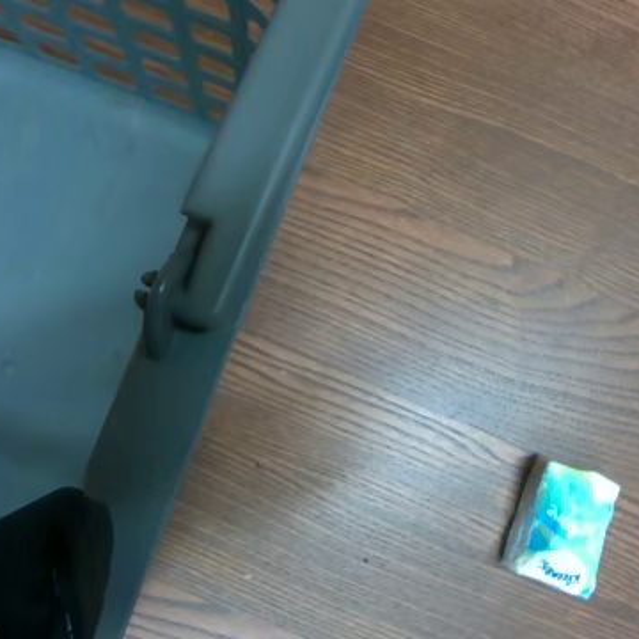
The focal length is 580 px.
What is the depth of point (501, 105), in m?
0.421
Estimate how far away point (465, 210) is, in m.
0.407
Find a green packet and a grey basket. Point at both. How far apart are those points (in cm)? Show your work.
Green packet: at (563, 515), depth ≈ 35.2 cm
Grey basket: at (27, 123), depth ≈ 37.8 cm
Difference across the image ≈ 42.7 cm
Depth difference = 37.8 - 35.2 = 2.6 cm
Straight-line distance = √(difference across the image² + depth difference²) = √(42.7² + 2.6²) = 42.8 cm
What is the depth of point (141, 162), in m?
0.383
